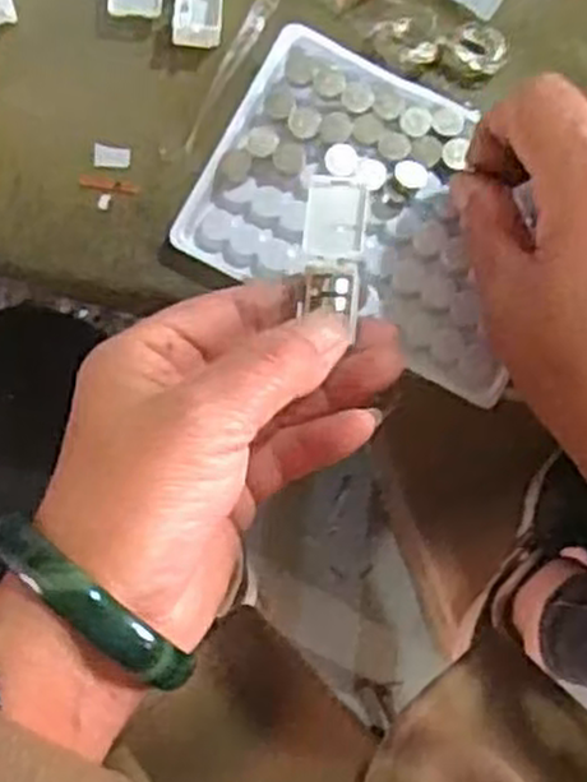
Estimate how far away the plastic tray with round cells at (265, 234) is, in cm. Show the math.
Edges: (174, 218), (506, 389)
Actual span ≈ 13.2 cm
Span in the image = √((506 − 174)² + (389 − 218)²) = 373 px
Focal length ≈ 970 px
Depth = focal length × actual span / span in the image = 970 × 13.2 / 373 = 34.3 cm
